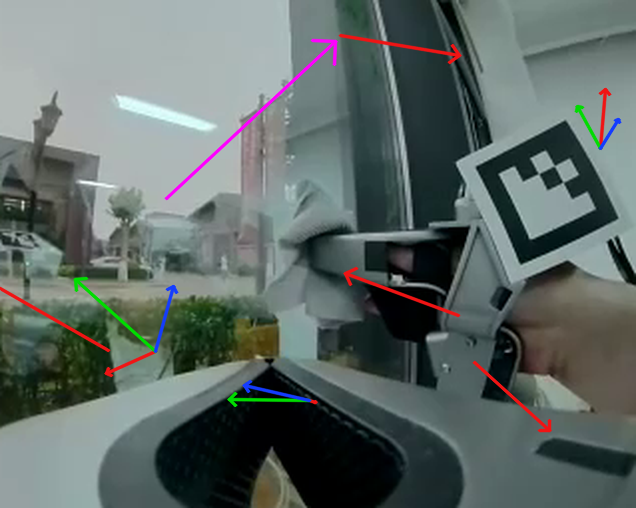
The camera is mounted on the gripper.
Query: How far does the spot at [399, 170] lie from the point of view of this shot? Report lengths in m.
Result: 0.556
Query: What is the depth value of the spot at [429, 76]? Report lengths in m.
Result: 0.522
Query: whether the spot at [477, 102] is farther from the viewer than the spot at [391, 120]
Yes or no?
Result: yes
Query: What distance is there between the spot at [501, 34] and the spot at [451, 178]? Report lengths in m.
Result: 1.308
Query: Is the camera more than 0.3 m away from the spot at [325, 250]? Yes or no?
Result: no
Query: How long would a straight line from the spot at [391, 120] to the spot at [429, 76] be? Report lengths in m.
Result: 0.115
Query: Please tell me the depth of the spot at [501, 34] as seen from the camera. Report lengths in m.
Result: 1.163
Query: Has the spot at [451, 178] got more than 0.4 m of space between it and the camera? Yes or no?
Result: yes
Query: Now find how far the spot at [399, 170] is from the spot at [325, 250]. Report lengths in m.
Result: 0.417
